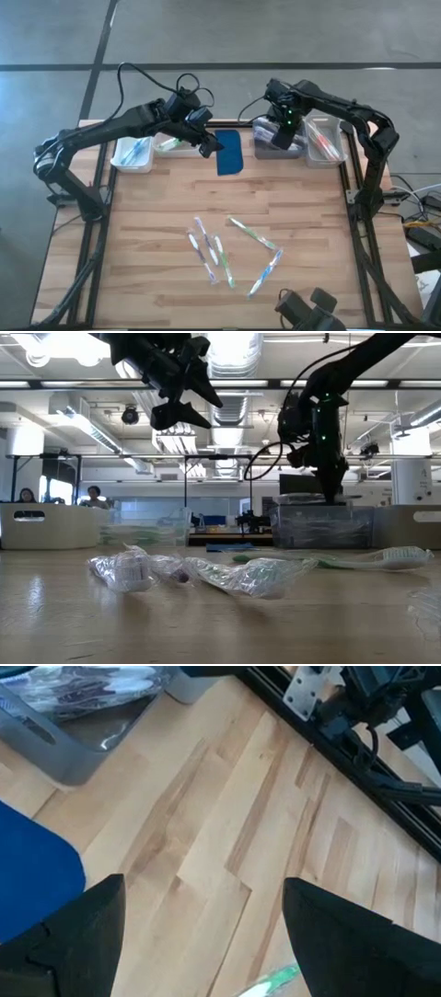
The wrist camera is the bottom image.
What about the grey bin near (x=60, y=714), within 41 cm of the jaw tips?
yes

